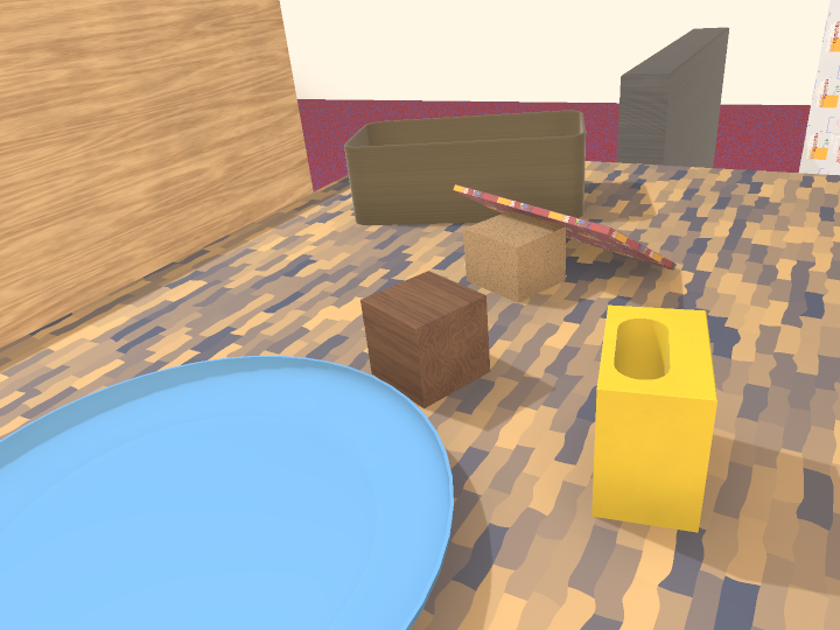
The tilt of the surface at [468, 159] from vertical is 0°.
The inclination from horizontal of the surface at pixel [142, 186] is 90°.
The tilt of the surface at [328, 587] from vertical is 90°.
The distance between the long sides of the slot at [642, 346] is 0.023 metres.
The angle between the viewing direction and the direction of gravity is 62°.
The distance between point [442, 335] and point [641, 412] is 0.137 metres.
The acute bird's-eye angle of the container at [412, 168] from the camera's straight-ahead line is 77°.
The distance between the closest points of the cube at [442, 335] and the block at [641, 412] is 0.080 metres.
